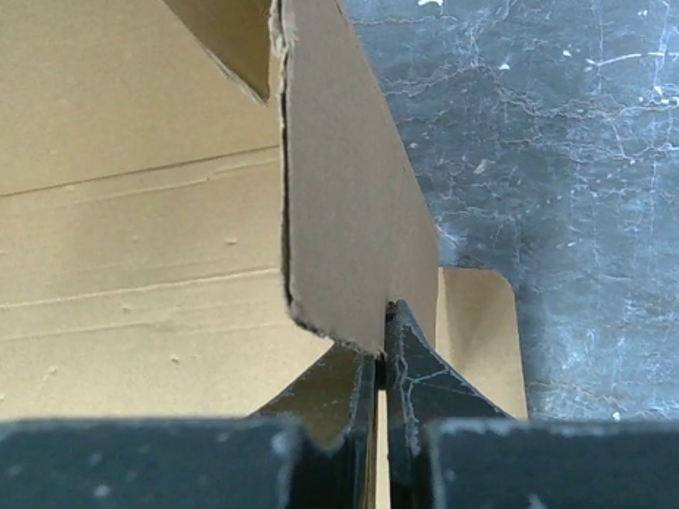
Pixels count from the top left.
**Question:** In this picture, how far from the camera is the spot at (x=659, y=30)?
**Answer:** around 224 millimetres

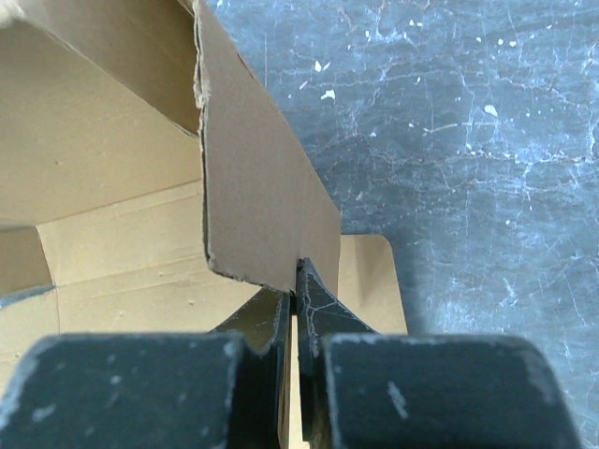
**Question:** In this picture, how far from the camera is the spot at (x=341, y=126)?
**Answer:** around 267 millimetres

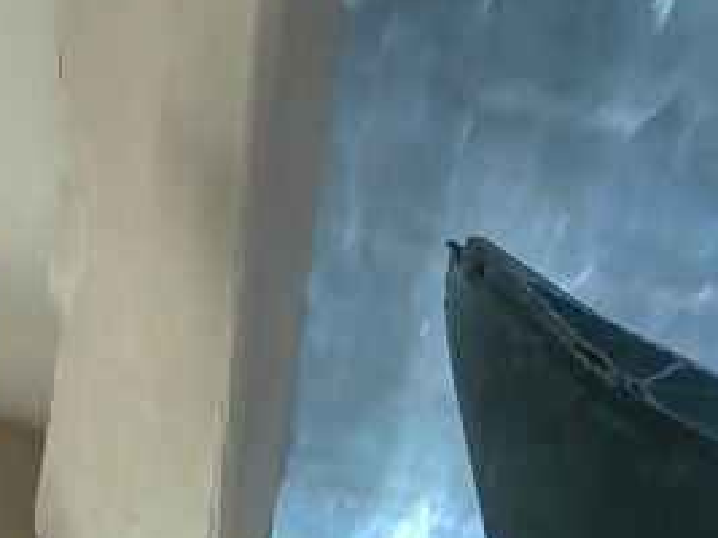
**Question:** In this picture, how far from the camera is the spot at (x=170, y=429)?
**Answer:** around 189 millimetres

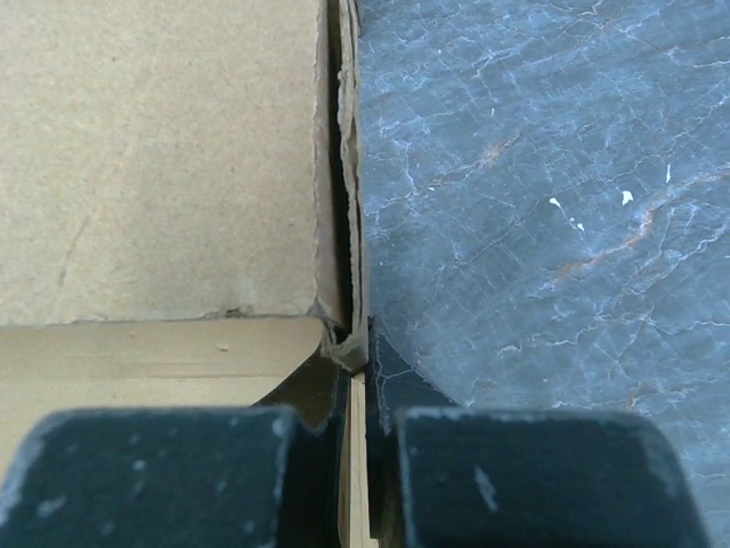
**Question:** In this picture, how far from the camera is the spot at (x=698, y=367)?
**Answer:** around 264 millimetres

